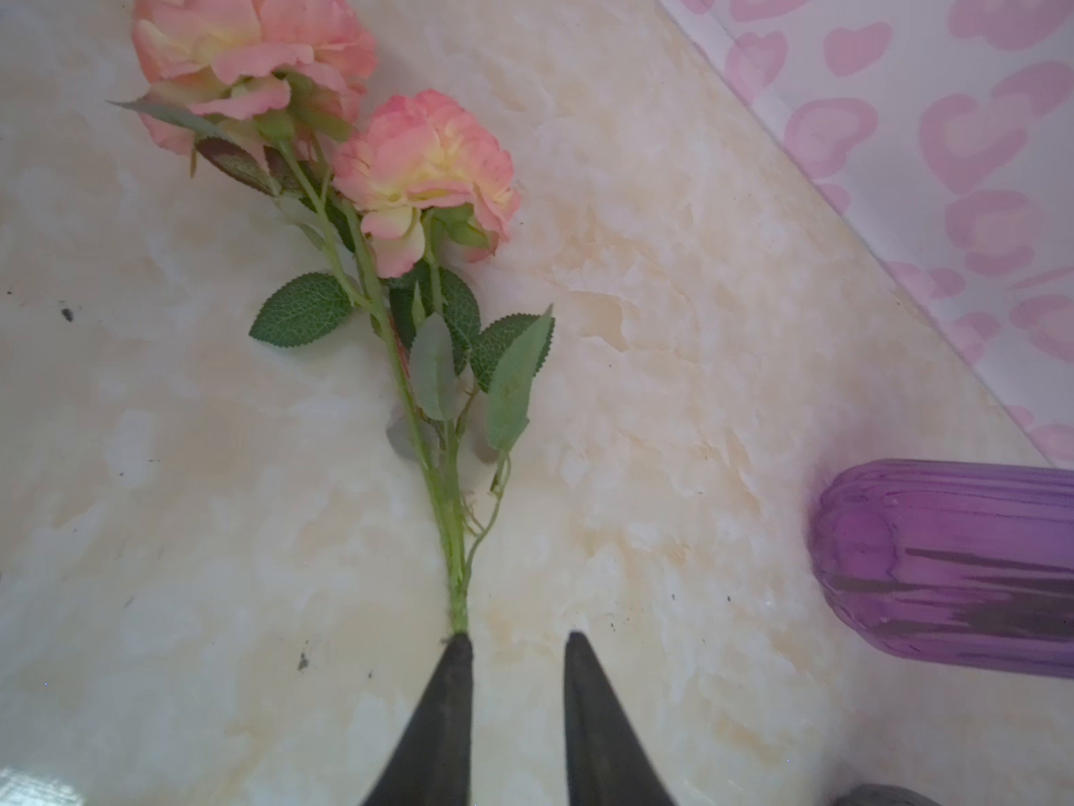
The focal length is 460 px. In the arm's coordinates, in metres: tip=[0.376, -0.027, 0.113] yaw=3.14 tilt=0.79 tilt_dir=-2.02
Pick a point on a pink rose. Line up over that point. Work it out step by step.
Pink rose: pixel (426, 158)
Spot straight below the gripper: (407, 589)
Gap right in the image ≈ -0.011 m (measured parallel to the ground, though from here the point appears right of the landing spot)
Gap up in the image ≈ 0.148 m
Image right, in the arm's axes = (cos(yaw), sin(yaw)) = (cos(3.14), sin(3.14)) = (-1.000, 0.002)
Image up, in the arm's axes = (-sin(yaw), cos(yaw)) = (-0.002, -1.000)
Move = gap right × image right + gap up × image up = -0.011 × (-1.000, 0.002) + 0.148 × (-0.002, -1.000) = (0.011, -0.148) m
Goal = tip + move = (0.376, -0.027) + (0.011, -0.148) = (0.387, -0.175) m
Distance to move = √(0.011² + (-0.148)²) = 0.148 m
Lined up to begin with (within 0.02 m)? 0.148 ≥ 0.02, so no
